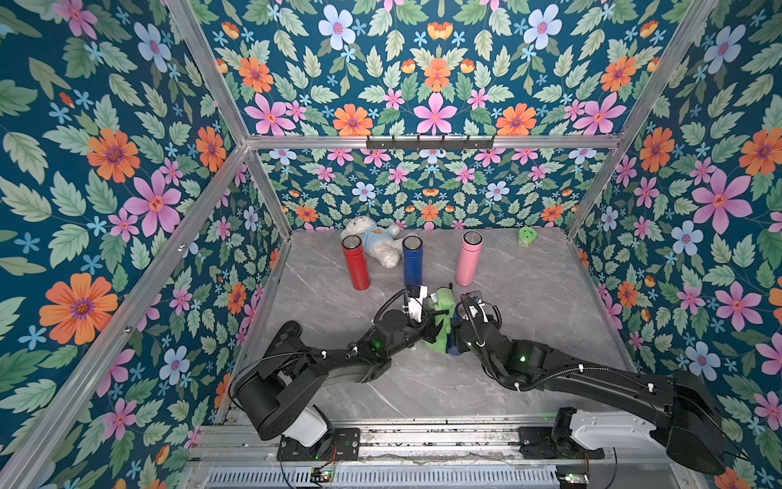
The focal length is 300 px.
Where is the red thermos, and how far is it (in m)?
(354, 250), 0.890 m
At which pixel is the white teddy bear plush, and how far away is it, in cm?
(381, 243), 107.8 cm
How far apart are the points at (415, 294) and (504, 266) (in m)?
0.501
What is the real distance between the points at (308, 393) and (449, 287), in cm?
52.5
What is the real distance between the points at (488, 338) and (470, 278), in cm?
47.8
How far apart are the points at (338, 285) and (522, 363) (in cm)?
71.1
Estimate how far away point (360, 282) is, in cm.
103.8
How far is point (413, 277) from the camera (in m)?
1.024
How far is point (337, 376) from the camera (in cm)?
53.8
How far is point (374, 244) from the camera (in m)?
1.071
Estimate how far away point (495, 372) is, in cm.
58.4
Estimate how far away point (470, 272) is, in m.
1.018
